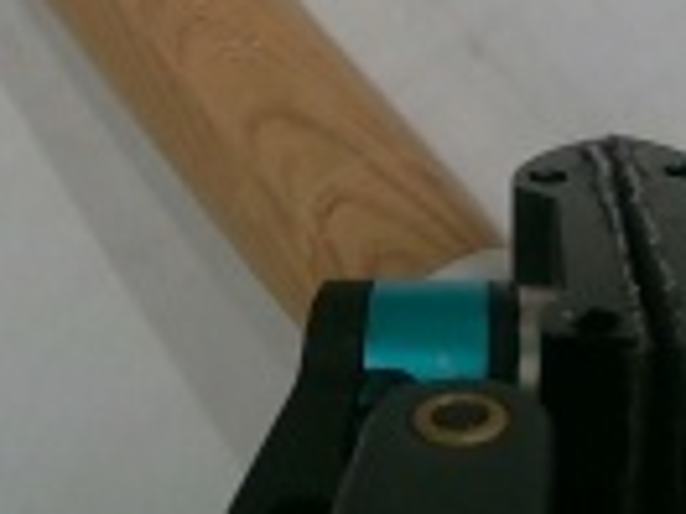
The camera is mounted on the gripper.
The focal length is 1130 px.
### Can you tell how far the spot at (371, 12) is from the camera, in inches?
6 inches, roughly.

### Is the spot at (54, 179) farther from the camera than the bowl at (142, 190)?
I can't spot any bowl.

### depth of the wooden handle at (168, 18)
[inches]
The camera is 5 inches from the wooden handle at (168, 18).

